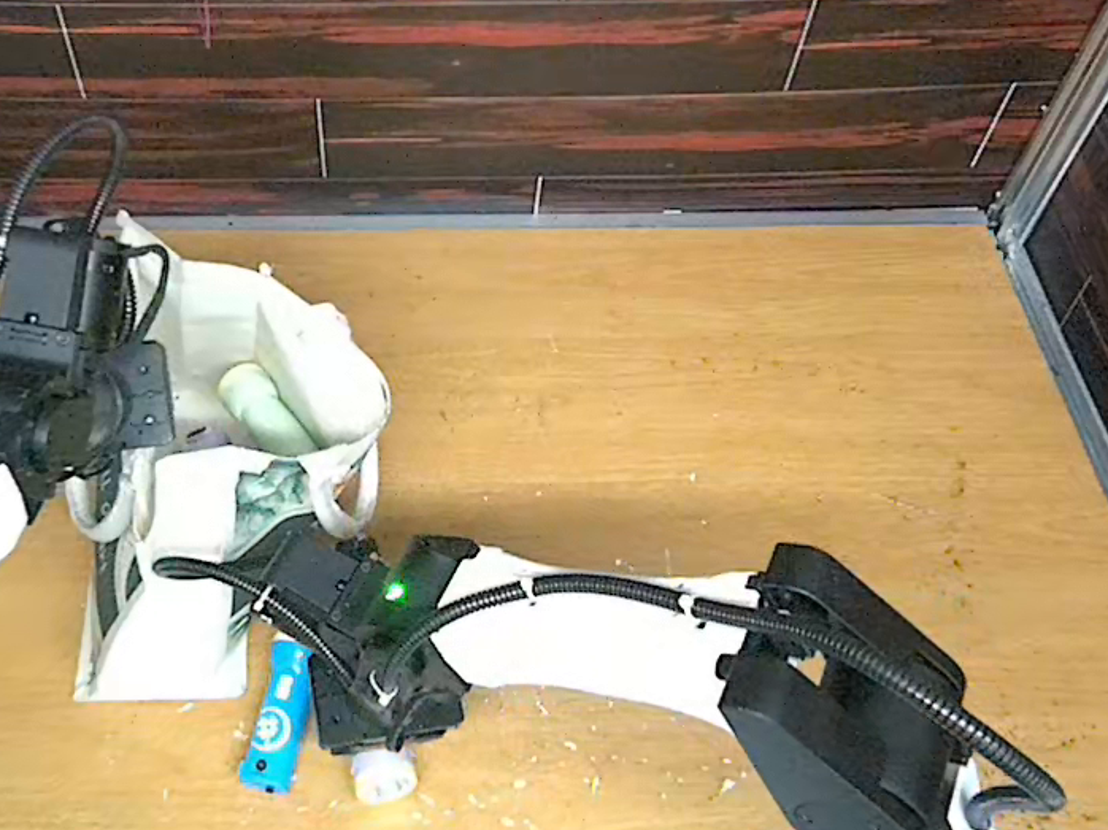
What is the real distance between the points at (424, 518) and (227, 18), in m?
0.477
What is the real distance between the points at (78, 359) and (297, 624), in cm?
21.5
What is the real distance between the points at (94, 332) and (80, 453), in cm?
7.1
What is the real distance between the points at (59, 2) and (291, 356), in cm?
40.2
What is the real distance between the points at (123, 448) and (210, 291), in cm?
17.7
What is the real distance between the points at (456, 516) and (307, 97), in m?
0.420
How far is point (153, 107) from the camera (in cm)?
109.8
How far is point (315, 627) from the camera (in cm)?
70.2
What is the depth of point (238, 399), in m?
0.960
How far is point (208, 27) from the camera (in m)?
1.047
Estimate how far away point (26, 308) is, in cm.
59.8
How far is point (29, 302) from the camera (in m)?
0.597
